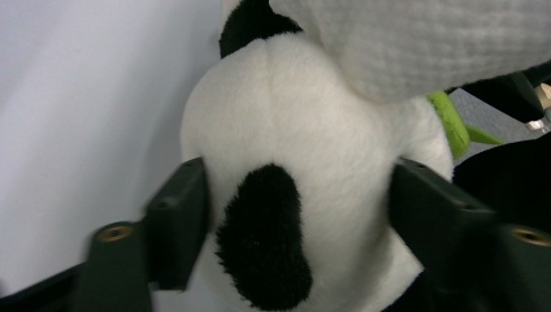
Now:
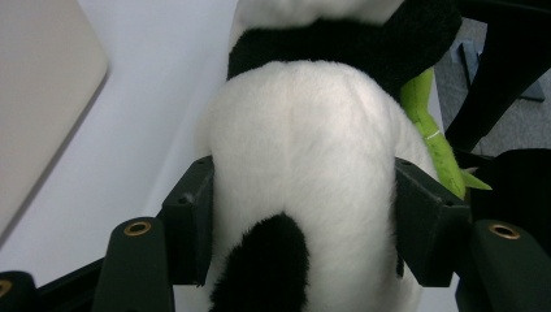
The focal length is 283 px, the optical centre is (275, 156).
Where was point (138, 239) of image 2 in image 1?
on the gripper
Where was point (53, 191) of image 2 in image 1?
out of view
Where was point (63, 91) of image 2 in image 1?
out of view
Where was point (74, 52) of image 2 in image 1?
out of view
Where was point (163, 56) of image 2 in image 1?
out of view
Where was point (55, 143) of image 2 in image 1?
out of view
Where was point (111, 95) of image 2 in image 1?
out of view
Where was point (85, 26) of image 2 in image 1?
out of view
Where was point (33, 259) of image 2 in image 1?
out of view
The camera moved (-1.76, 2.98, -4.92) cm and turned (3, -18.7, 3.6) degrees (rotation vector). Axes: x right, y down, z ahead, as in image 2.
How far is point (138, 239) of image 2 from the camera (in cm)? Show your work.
Same point in image 1: it moves with the camera, so can't triangulate
Depth by eye ~ 6.2 cm
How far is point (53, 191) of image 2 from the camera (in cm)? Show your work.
Same point in image 1: out of view, so can't triangulate
Depth by eye ~ 21.6 cm
